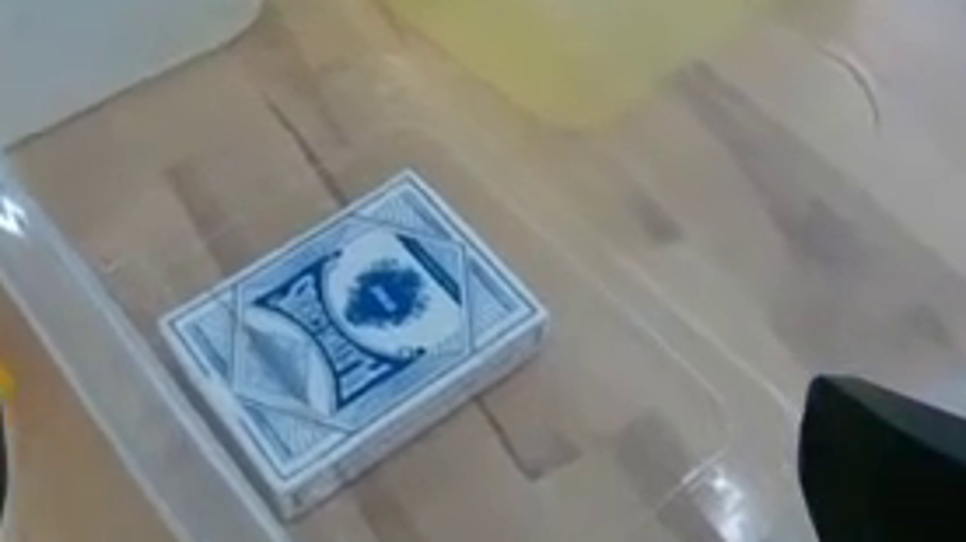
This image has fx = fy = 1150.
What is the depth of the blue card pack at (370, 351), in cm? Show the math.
Real size ≈ 6.8 cm
Opposite edges: (294, 238), (421, 426)
Size in the image = sqrt((421 - 294)^2 + (426 - 238)^2) = 227 px
Depth = focal length * real size / size in the image = 1150 * 6.8 / 227 = 34.4 cm
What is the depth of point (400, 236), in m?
0.34
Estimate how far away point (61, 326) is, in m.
0.22
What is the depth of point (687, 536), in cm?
30.1
